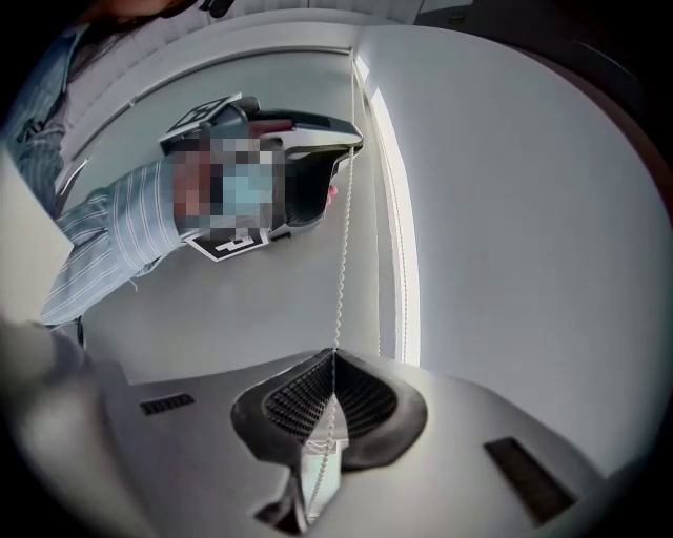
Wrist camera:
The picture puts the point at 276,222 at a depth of 0.133m.
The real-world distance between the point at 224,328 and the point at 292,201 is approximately 0.221m.
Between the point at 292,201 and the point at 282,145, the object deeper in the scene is the point at 292,201.
